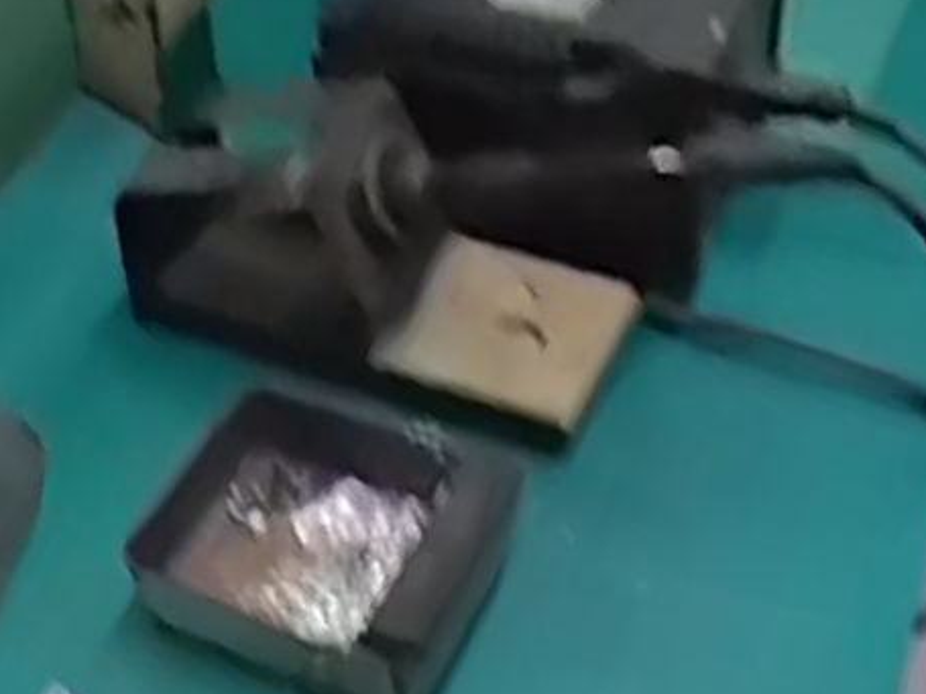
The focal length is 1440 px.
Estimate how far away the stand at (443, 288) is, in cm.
47.3
